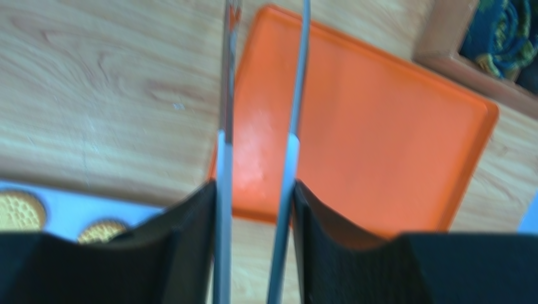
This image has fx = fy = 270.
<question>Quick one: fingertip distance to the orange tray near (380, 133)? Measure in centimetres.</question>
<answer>21.4</answer>
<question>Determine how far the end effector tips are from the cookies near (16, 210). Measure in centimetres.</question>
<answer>21.4</answer>
